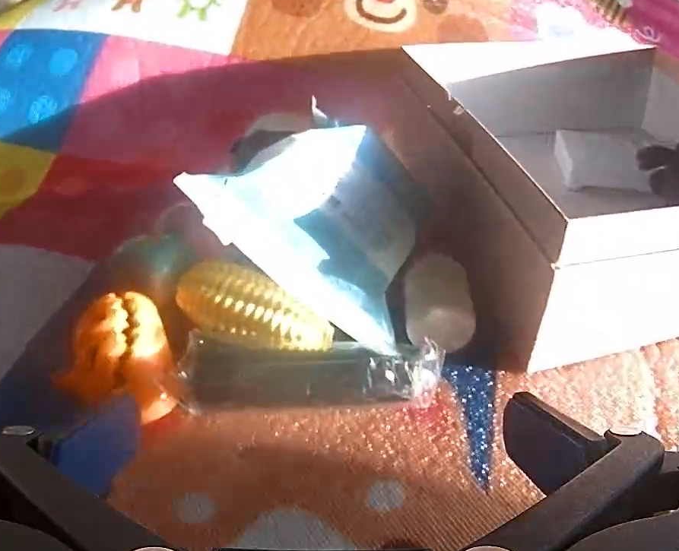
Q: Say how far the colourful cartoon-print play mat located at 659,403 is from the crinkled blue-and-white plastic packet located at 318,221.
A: 14.8 centimetres
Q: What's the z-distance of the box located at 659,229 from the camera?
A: 17.6 centimetres
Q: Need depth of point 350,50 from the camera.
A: 37.7 centimetres
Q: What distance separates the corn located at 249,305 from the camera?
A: 20.4 centimetres
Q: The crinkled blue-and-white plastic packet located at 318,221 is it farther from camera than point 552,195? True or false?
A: false
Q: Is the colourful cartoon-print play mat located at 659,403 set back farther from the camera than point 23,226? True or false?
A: false
